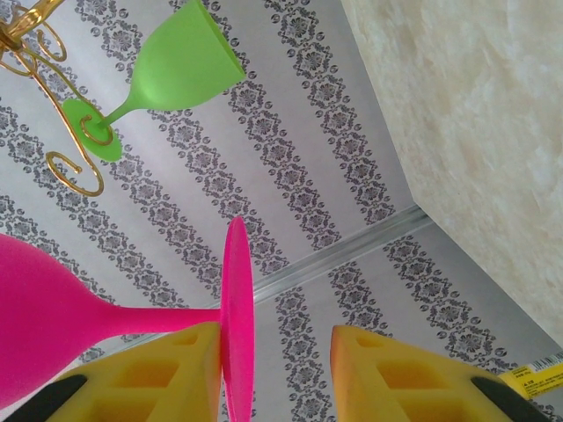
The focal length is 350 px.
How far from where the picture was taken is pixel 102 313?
0.12 m

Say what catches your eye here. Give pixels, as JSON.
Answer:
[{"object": "green glass", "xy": [180, 66]}]

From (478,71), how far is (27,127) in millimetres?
700

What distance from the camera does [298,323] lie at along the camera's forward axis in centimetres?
70.9

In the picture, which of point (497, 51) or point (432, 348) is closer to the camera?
point (497, 51)

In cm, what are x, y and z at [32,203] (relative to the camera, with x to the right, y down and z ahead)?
(-48.7, -2.1, 68.7)

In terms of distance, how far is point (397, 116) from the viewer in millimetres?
551

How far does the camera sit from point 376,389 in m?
0.06

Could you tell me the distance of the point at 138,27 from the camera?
558mm

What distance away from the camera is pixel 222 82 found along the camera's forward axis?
0.33 metres

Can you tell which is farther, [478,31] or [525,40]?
[478,31]

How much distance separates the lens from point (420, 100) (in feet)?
1.41

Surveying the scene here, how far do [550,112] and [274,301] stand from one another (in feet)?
2.14

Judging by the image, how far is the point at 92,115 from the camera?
1.181ft

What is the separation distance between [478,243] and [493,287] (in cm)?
14.1

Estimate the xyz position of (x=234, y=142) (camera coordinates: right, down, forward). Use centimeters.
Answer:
(-7.9, -13.7, 66.6)

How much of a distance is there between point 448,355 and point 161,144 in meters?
0.60

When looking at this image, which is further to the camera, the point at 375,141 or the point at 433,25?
the point at 375,141
